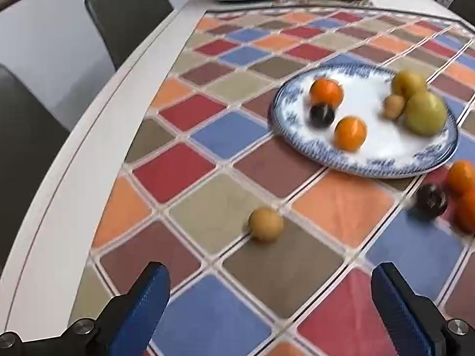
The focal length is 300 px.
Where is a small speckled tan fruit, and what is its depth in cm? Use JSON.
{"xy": [267, 223], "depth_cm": 22.1}
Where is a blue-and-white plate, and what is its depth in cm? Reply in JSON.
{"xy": [392, 152], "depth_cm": 28.6}
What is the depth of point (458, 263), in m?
0.205
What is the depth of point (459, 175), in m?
0.238
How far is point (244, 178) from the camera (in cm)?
28.0
